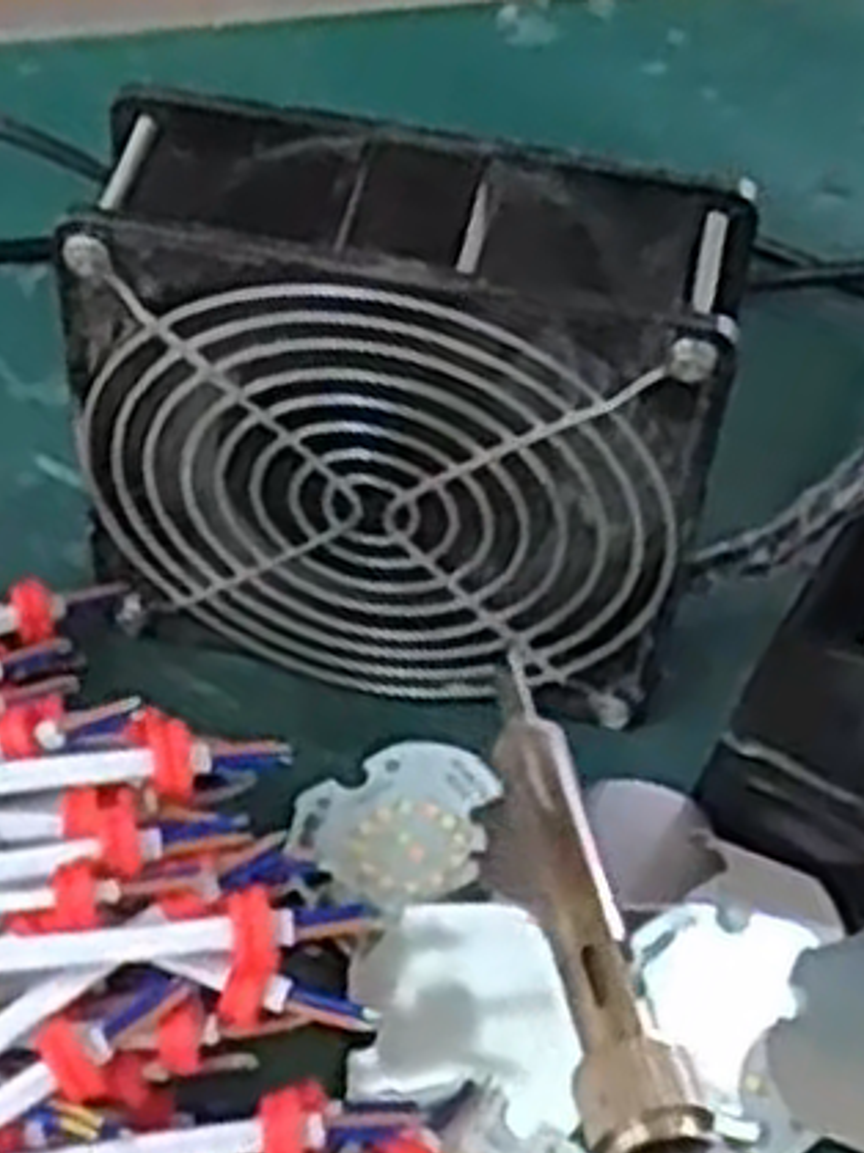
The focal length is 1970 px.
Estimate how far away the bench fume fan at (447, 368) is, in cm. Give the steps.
Endpoints: (52, 256), (734, 377)
Real size ≈ 13.3 cm
Size in the image = √((734 − 52)² + (377 − 256)²) = 693 px
Distance = focal length × real size / size in the image = 1970 × 13.3 / 693 = 37.8 cm
